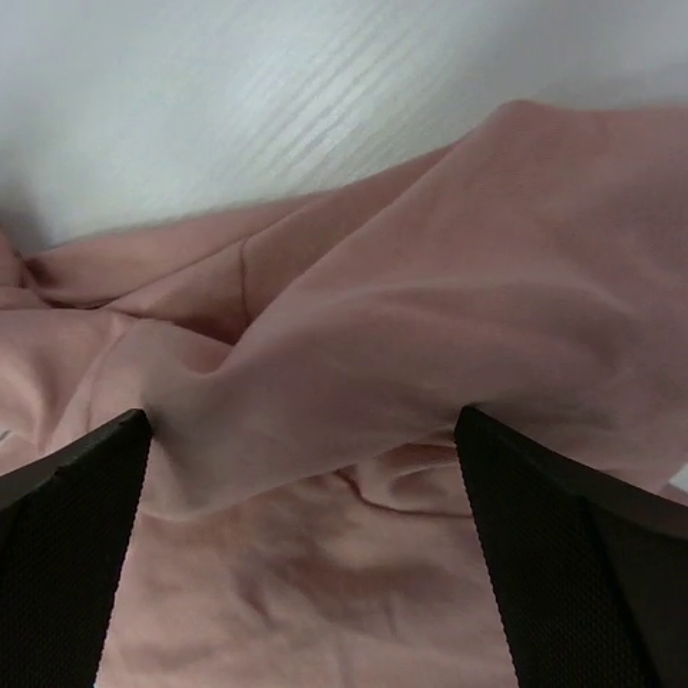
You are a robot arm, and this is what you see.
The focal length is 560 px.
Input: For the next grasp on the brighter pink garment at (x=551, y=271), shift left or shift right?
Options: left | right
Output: right
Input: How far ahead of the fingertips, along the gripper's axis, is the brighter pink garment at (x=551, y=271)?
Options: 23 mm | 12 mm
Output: 23 mm
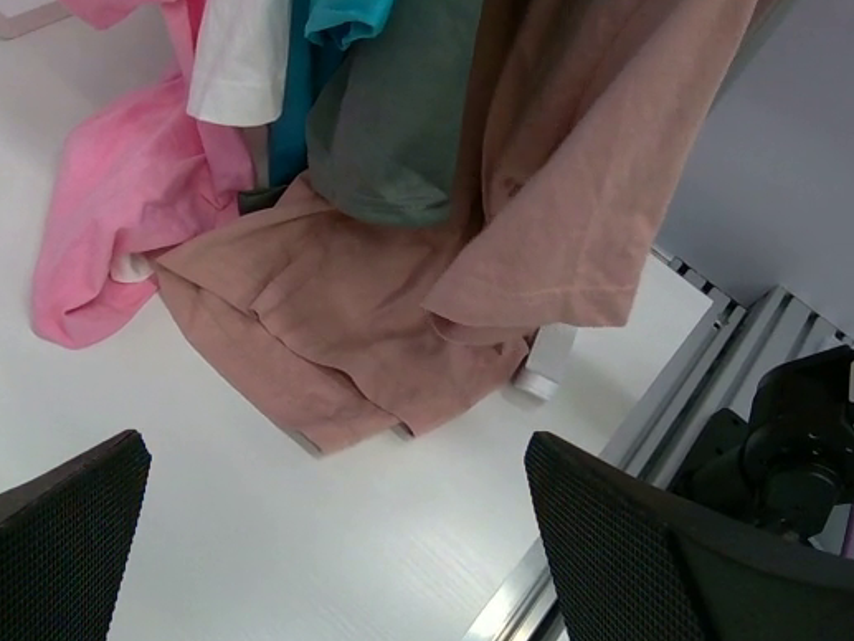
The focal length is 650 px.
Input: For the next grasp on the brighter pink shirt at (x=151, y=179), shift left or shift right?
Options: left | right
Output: left
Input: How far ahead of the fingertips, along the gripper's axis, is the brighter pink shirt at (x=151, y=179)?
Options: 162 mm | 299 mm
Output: 299 mm
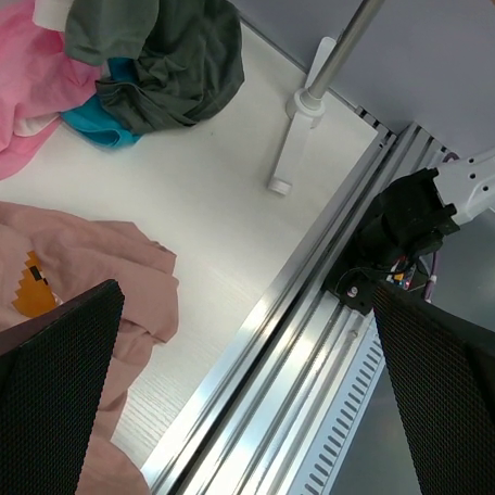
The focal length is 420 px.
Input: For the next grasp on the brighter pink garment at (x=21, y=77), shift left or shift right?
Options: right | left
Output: left
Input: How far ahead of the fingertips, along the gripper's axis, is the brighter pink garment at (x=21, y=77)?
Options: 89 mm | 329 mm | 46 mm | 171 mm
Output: 329 mm
